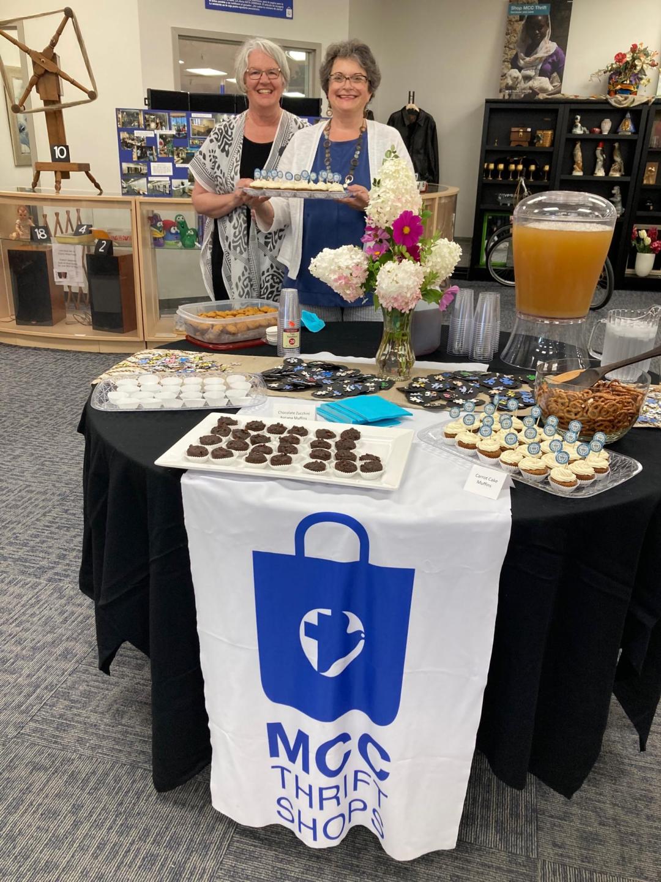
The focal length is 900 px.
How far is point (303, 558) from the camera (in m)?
1.66
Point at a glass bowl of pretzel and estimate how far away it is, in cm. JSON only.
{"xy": [591, 401], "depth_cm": 182.7}
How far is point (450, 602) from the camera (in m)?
1.66
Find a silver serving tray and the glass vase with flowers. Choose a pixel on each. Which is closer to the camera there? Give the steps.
Silver serving tray: at (580, 493), depth ≈ 166.3 cm
Glass vase with flowers: at (392, 264), depth ≈ 204.5 cm
Depths: 166.3 < 204.5
Closer: silver serving tray
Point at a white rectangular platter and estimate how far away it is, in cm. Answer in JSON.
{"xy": [368, 444], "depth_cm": 181.8}
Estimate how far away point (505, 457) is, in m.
1.74
